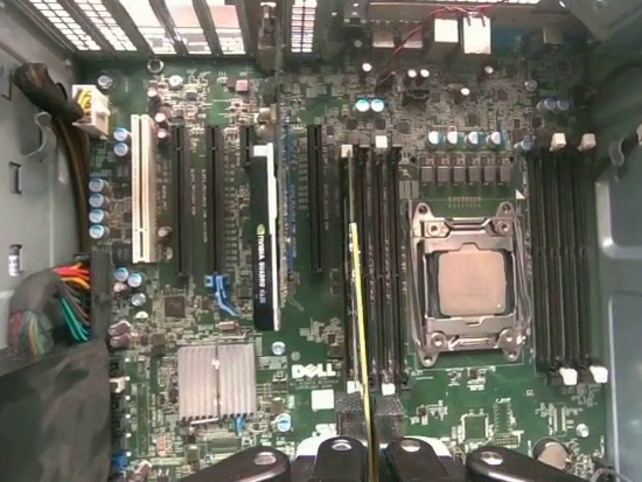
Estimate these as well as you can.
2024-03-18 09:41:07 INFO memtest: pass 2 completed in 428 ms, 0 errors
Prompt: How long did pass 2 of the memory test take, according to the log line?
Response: 428 ms

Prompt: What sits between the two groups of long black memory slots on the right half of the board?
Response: The processor in its socket

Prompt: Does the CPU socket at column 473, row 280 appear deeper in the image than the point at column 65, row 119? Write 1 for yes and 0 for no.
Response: 1

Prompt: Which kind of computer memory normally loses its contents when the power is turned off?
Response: RAM (volatile memory)

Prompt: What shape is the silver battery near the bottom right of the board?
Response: Round

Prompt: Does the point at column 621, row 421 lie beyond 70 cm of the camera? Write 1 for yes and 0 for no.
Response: 0

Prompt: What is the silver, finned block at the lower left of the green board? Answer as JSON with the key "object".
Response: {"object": "heatsink"}

